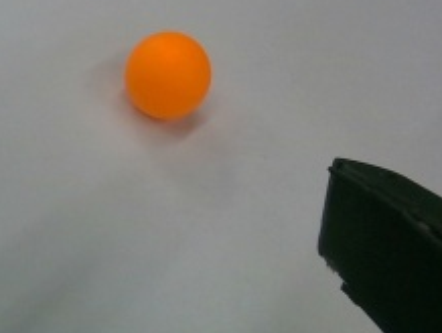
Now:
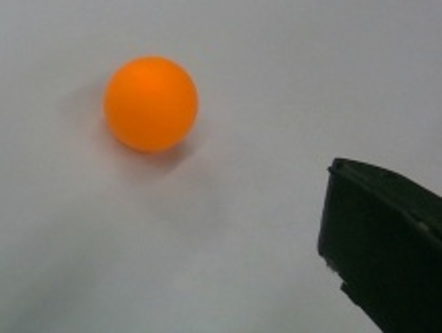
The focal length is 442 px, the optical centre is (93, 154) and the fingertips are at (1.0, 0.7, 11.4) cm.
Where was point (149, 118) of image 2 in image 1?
[166, 87]
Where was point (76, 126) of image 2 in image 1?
[96, 98]
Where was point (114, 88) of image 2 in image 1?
[134, 61]
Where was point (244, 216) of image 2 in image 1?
[252, 181]
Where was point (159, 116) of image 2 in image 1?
[176, 85]
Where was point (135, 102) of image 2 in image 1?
[154, 73]
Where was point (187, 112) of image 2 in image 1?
[201, 83]
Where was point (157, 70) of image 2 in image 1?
[174, 43]
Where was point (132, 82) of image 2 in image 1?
[152, 55]
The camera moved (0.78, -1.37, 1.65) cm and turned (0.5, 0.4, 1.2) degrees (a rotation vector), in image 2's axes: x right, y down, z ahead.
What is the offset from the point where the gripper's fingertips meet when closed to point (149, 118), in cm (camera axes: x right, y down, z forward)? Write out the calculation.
Match in image 1: (166, 87)
Lens distortion: small
With the camera's turn undone = (166, 87) rotated by (-0.5, -0.4, -1.2) degrees = (161, 90)
Disparity in y = 90 − 118 = -28 px
Pixels from centre = 90 − 154 = -64 px
Depth = (focal length × move down − pixels from centre × move ahead) ÷ disparity = (442 × (-1.37) − (-64) × 1.65) ÷ (-28) = (-605.54 − (-105.6)) ÷ (-28) = -499.94 ÷ (-28) = 17.9 cm
Right of the camera = (x − centre x) × depth ÷ focal length = (149 − 93) × 17.9 ÷ 442 = 2.3 cm
Down from the camera = (y − centre y) × depth ÷ focal length = (118 − 154) × 17.9 ÷ 442 = -1.5 cm
Offset = (right, down, depth) − fingertips = (2.3, -1.5, 17.9) − (1.0, 0.7, 11.4) = (1.3, -2.2, 6.5) cm
Would the fingertips close on that exact spot? no
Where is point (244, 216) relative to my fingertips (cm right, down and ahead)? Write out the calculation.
Match in image 1: (252, 181)
Lens distortion: small
With the camera's turn undone = (252, 181) rotated by (-0.5, -0.4, -1.2) degrees = (249, 182)
Disparity in y = 182 − 216 = -34 px
Pixels from centre = 182 − 154 = 28 px
Depth = (focal length × move down − pixels from centre × move ahead) ÷ disparity = (442 × (-1.37) − 28 × 1.65) ÷ (-34) = (-605.54 − 46.2) ÷ (-34) = -651.74 ÷ (-34) = 19.2 cm
Right of the camera = (x − centre x) × depth ÷ focal length = (244 − 93) × 19.2 ÷ 442 = 6.6 cm
Down from the camera = (y − centre y) × depth ÷ focal length = (216 − 154) × 19.2 ÷ 442 = 2.7 cm
Offset = (right, down, depth) − fingertips = (6.6, 2.7, 19.2) − (1.0, 0.7, 11.4) = (5.6, 2.0, 7.8) cm
Would the fingertips close on that exact spot? no
